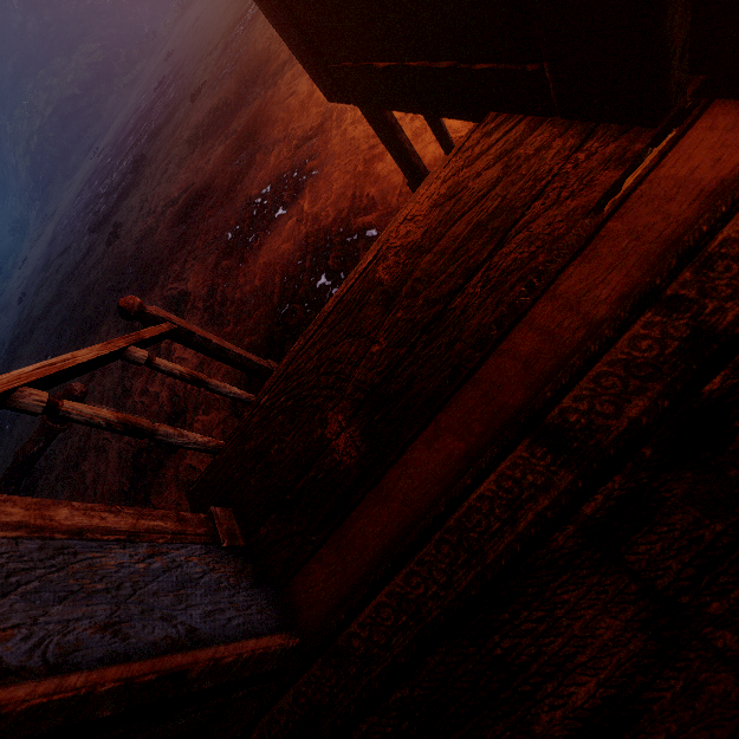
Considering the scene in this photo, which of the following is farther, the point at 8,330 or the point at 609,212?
the point at 8,330

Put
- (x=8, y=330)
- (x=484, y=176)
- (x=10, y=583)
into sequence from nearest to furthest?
(x=10, y=583), (x=484, y=176), (x=8, y=330)

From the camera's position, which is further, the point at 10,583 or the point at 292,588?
the point at 292,588

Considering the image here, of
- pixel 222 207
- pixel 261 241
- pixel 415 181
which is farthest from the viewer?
pixel 222 207

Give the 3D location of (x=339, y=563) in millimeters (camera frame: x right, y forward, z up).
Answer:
(-72, 920, -472)

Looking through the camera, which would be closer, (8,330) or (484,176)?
(484,176)

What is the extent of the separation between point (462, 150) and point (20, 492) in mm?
6921

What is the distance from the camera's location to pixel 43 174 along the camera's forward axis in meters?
18.9

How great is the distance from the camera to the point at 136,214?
758cm

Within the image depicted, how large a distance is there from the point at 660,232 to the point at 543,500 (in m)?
0.59

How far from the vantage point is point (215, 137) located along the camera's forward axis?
6321 millimetres

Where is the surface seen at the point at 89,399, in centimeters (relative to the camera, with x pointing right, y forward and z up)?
(-388, 521, -41)

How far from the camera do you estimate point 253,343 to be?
3.28 m

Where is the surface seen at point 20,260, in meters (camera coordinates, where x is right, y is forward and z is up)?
(-16.11, 17.40, 5.03)

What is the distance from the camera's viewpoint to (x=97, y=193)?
37.6ft

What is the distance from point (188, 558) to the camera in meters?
0.90

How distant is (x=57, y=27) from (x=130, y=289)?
1009 inches

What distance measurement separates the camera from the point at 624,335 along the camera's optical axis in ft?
2.38

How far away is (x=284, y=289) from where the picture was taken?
333 cm

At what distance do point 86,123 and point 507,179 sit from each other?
24812mm

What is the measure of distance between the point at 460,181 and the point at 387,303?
41 cm

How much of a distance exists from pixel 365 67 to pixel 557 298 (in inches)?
47.5

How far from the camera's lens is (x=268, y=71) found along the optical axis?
19.2 feet
